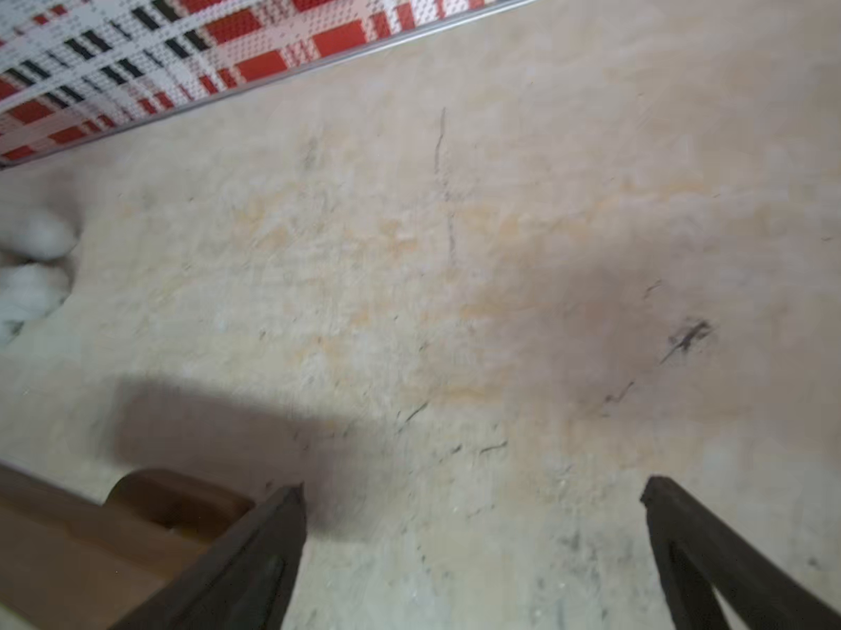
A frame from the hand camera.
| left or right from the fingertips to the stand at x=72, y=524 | left |
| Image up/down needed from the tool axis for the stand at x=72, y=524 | down |
